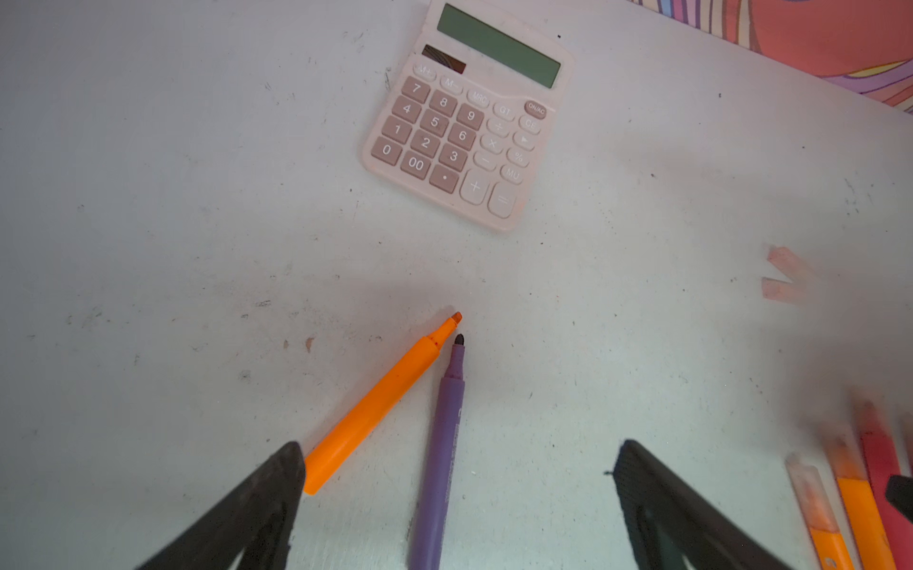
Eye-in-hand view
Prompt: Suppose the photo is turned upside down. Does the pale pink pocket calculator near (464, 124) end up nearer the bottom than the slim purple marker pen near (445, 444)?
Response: yes

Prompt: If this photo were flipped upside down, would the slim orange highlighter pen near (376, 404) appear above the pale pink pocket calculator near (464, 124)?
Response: yes

